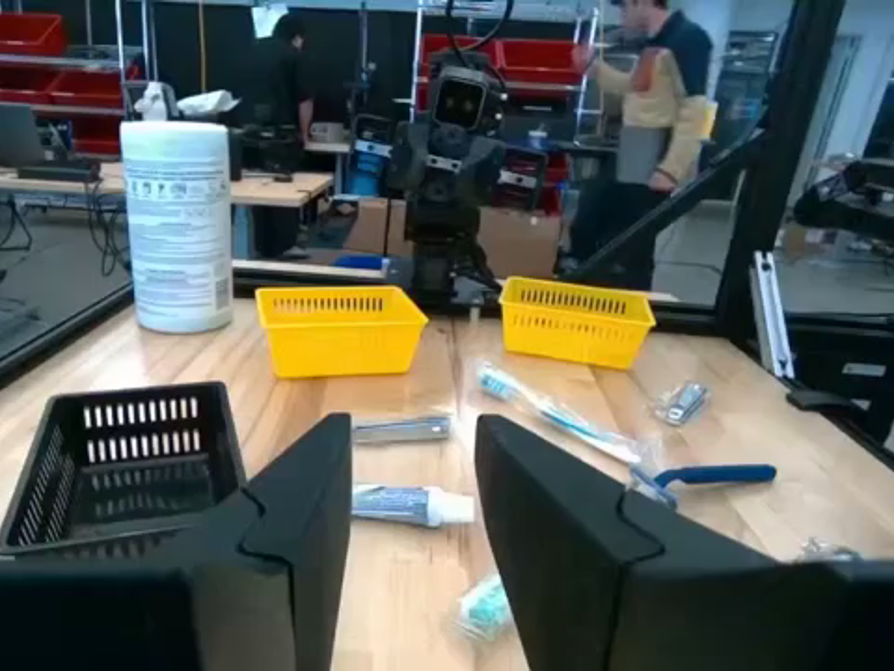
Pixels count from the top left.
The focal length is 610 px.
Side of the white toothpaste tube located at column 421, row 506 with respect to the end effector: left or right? right
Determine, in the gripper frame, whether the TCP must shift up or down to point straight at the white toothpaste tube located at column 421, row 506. down
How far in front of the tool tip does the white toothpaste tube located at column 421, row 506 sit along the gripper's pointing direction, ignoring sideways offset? 8.3 in
